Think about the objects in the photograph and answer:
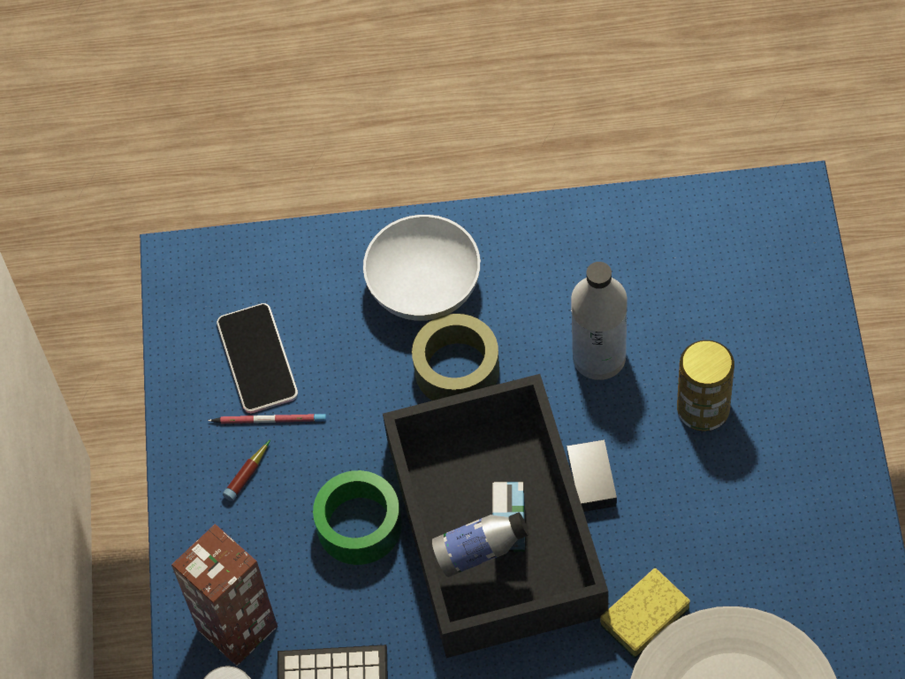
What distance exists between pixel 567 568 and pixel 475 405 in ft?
0.760

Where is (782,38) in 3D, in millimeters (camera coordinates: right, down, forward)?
(564, -514, 3963)

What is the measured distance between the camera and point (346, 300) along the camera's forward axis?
9.856ft

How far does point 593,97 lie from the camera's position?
392.5 centimetres

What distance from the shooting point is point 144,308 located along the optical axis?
9.892ft

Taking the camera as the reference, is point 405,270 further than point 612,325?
Yes

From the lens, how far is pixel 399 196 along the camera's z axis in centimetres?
384.9

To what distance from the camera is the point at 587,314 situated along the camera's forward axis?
2.798 meters

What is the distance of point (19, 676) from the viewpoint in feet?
9.615

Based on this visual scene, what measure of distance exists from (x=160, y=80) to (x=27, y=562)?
1.193 meters

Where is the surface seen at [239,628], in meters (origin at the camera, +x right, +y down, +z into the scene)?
(-0.248, 0.336, 2.697)

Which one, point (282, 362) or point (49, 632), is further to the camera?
point (49, 632)

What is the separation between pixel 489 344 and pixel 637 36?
1.229 m

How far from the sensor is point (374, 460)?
288.9 centimetres

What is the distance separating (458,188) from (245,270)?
87.7cm

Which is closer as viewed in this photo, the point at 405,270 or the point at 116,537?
the point at 405,270

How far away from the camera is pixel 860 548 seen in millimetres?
2793

